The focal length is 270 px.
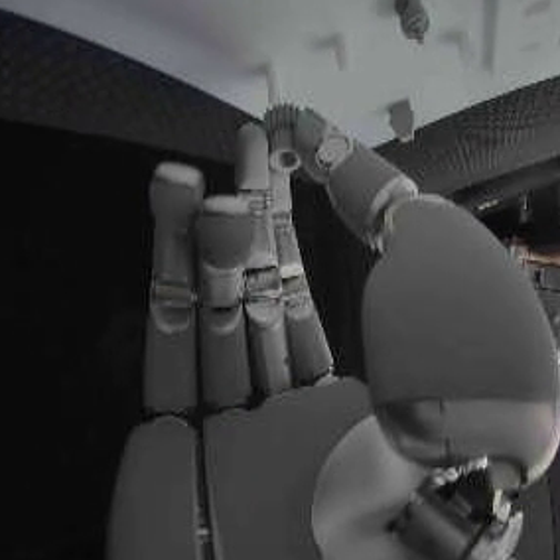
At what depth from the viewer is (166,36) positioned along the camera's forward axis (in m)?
0.097

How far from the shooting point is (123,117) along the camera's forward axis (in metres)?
0.145

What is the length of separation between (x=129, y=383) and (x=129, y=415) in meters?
0.038

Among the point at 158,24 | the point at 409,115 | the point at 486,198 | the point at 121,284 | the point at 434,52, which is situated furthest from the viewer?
the point at 486,198

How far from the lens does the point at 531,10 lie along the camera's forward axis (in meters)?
0.069

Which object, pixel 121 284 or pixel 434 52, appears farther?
pixel 121 284

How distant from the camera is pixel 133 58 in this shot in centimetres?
10.4

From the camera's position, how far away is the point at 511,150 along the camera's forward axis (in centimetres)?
31.2

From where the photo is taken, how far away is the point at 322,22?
101 mm

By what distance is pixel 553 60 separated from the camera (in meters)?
0.101

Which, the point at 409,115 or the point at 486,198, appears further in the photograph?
the point at 486,198

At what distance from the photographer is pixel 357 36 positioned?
11.0 centimetres

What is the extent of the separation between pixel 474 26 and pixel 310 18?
9.7 centimetres

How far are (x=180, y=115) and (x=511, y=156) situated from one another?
533 millimetres

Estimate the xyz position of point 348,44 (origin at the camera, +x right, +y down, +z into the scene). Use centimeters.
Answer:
(3.3, -10.1, 11.5)

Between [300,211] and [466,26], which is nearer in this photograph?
[466,26]

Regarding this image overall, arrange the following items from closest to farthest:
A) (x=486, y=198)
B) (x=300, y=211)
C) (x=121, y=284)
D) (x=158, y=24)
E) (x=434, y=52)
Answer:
(x=158, y=24)
(x=434, y=52)
(x=121, y=284)
(x=300, y=211)
(x=486, y=198)

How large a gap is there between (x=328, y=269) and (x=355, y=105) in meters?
0.624

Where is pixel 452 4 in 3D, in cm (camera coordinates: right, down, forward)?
(8.2, -10.9, 8.2)

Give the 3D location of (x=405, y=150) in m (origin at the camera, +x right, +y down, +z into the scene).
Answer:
(0.149, -0.124, 0.278)

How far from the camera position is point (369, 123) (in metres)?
0.204

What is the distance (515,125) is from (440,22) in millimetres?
252

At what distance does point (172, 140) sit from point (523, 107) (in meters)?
0.356
